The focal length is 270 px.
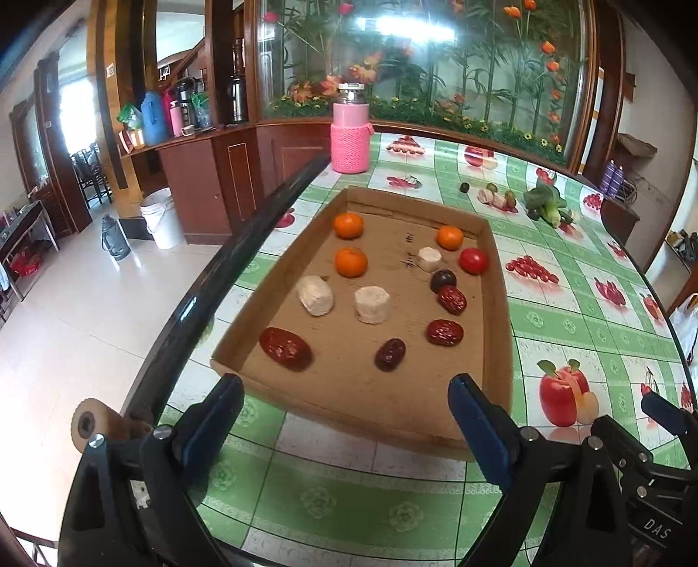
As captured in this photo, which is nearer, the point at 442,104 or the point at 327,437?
the point at 327,437

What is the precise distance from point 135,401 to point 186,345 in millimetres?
73

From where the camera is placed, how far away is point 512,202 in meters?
0.43

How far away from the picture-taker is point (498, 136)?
3.384 feet

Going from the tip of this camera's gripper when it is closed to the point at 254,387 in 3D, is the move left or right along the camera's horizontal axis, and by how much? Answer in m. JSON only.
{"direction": "left", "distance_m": 0.059}

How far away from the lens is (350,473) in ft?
0.49

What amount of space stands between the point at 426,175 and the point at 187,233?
1.60m

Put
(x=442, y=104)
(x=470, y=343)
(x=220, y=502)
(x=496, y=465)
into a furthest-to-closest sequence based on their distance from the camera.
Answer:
(x=442, y=104)
(x=470, y=343)
(x=220, y=502)
(x=496, y=465)

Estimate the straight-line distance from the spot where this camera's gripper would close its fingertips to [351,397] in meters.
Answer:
0.07

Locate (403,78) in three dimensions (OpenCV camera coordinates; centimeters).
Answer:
(28.9, -109.0, 95.5)

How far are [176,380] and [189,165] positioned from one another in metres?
1.48

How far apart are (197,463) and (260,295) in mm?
168

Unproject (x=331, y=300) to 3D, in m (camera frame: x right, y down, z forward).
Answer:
(-0.012, 0.000, 0.233)

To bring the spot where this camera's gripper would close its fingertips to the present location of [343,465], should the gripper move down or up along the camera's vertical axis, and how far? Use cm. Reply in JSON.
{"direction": "down", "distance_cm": 7.5}

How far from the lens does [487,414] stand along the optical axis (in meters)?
0.08

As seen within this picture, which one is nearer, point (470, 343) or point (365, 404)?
point (365, 404)

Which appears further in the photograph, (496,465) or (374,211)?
(374,211)

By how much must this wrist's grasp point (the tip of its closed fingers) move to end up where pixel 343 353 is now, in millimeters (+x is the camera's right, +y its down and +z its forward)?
(0, 8, 82)

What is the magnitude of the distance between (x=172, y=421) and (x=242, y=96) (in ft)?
5.20

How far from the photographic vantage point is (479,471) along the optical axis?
0.14 meters

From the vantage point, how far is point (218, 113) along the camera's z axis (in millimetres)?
1102

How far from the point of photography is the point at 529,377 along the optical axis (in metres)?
0.20

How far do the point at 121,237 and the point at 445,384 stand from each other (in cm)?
225.5

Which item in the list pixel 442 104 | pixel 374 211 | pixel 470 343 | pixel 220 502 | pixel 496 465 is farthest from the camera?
pixel 442 104

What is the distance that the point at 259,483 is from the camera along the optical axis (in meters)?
0.14

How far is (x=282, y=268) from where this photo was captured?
0.25m

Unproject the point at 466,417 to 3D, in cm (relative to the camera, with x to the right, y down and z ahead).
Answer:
(4.6, 4.4, 8.7)
